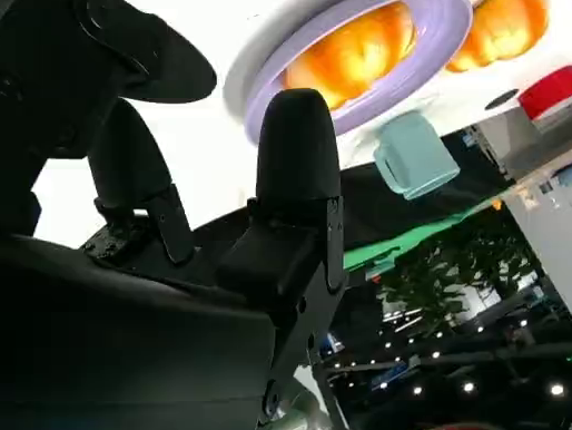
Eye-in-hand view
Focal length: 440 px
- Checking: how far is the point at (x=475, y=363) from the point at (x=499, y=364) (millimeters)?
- That's roughly 215 millimeters.
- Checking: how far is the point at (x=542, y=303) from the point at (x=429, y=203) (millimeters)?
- That's roughly 3715 millimeters.
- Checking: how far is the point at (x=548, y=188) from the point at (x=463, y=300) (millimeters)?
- That's roughly 2190 millimeters.
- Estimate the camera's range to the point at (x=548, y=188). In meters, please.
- 2.36 meters, roughly.
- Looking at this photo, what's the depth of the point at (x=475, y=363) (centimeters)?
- Estimated at 442 centimeters.
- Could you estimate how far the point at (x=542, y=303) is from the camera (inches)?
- The camera is 161 inches from the point at (x=542, y=303).
